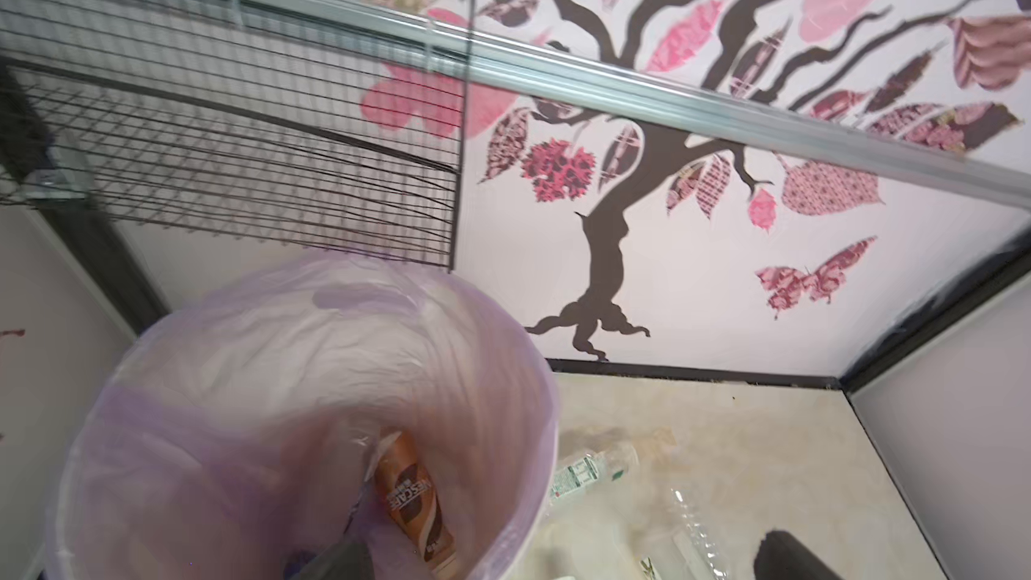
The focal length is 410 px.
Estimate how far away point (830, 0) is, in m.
0.368
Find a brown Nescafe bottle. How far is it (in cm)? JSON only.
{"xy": [412, 503], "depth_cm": 44.2}
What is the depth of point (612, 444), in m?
0.628
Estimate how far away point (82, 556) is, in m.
0.183
